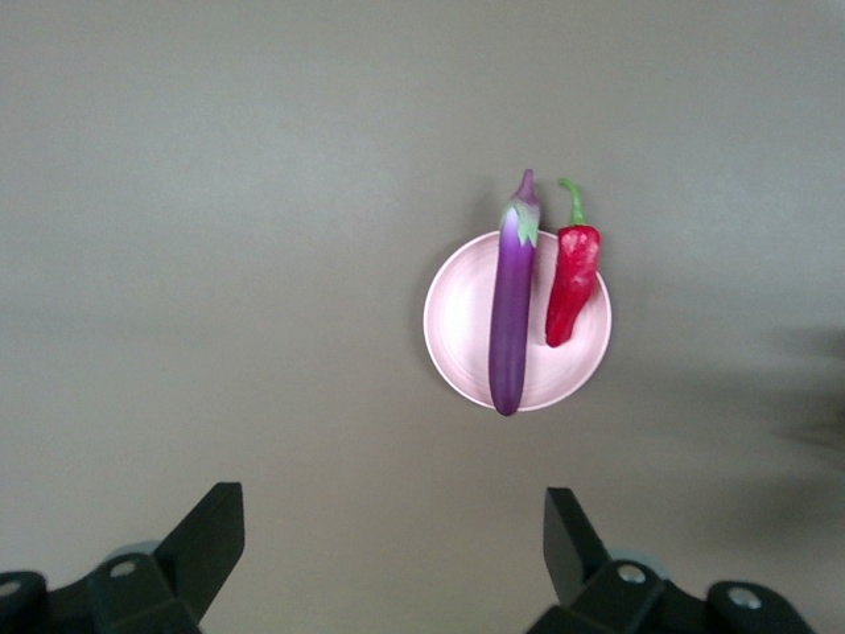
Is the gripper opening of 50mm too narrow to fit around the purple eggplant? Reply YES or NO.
NO.
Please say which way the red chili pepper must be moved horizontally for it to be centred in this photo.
left
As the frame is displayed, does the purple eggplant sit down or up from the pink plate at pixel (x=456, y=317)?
up
